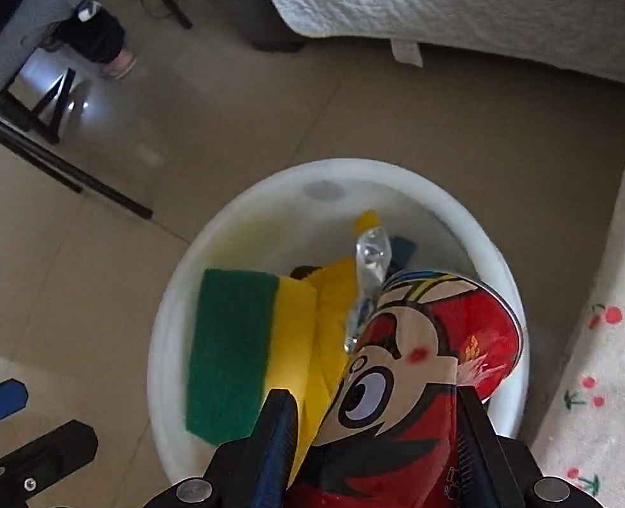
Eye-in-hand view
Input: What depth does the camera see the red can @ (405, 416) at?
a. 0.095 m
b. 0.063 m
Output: a
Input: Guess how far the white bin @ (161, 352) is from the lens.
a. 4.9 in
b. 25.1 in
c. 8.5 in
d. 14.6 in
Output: c
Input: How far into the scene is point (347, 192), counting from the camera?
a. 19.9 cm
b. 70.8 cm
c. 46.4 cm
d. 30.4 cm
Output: a
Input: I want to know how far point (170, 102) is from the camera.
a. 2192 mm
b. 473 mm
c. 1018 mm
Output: c
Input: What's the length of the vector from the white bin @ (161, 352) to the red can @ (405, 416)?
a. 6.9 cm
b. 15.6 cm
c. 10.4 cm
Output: b
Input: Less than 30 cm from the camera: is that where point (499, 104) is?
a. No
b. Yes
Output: a
